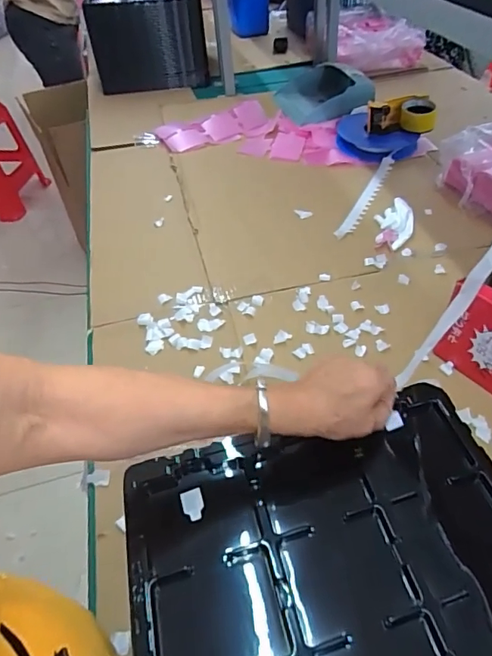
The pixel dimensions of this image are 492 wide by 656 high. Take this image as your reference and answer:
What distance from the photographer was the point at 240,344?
2.394ft

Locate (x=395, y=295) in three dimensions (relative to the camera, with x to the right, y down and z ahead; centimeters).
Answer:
(25.4, -5.6, 78.7)

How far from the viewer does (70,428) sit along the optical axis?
1.174ft

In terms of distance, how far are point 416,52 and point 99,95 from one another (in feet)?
3.418

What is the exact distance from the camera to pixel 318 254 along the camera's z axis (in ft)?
2.870

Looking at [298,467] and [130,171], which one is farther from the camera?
[130,171]

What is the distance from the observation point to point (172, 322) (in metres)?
0.779

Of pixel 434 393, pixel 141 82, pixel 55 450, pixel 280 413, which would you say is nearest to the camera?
pixel 55 450

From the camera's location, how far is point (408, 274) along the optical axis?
2.675 feet

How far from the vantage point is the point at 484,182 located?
0.928 meters

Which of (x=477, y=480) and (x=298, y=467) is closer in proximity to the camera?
(x=477, y=480)

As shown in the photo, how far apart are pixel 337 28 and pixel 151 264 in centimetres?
99.5

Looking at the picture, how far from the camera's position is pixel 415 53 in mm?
1425

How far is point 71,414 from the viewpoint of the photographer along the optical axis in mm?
357

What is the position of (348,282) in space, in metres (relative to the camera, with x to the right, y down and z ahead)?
(0.179, -0.081, 0.814)

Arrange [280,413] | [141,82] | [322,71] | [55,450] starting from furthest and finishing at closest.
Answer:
1. [141,82]
2. [322,71]
3. [280,413]
4. [55,450]

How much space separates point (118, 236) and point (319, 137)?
58.3cm

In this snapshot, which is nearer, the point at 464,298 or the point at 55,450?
the point at 55,450

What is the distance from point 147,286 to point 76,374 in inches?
36.93

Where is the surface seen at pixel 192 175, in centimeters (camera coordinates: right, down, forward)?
(-13.2, -37.9, 115.5)

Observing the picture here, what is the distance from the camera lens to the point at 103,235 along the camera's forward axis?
1.251m

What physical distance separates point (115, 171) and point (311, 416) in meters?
1.039

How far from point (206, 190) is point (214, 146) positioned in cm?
13.4
